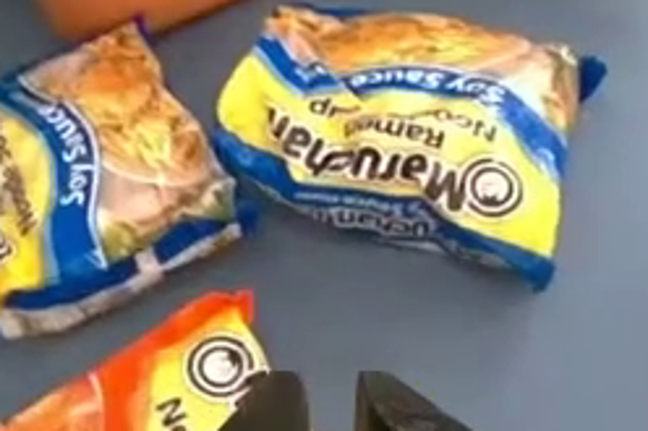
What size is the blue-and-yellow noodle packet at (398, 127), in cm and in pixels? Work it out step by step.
Physical size ≈ 11.9 cm
Opposite edges: (226, 84), (563, 170)
Size in pixels = √((563 - 226)² + (170 - 84)²) = 348 px
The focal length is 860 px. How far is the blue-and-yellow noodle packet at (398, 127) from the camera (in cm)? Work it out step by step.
Distance = focal length × physical size / size in pixels = 860 × 11.9 / 348 = 29.4 cm
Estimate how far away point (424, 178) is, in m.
0.276
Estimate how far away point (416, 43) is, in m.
0.323
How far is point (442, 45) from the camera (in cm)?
32.0
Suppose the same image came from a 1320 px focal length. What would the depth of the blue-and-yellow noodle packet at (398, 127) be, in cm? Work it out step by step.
Distance = focal length × physical size / size in pixels = 1320 × 11.9 / 348 = 45.1 cm
